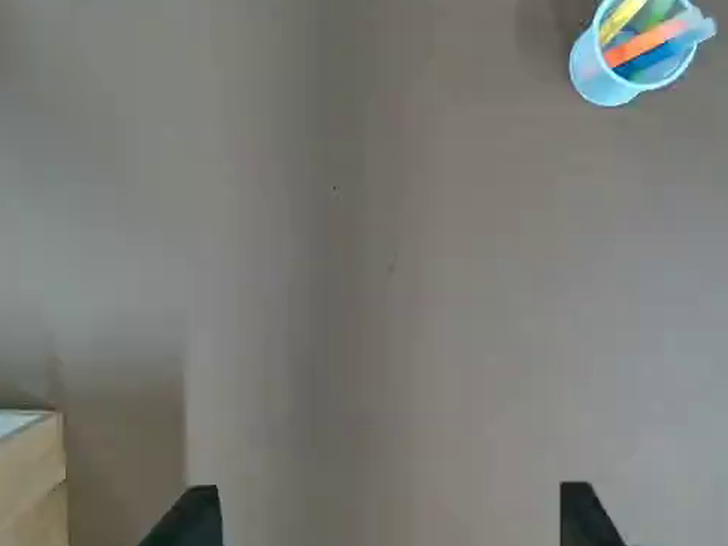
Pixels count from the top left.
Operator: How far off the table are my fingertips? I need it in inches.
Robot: Approx. 18.0 in
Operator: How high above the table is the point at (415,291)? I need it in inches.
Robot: Approx. 0.0 in
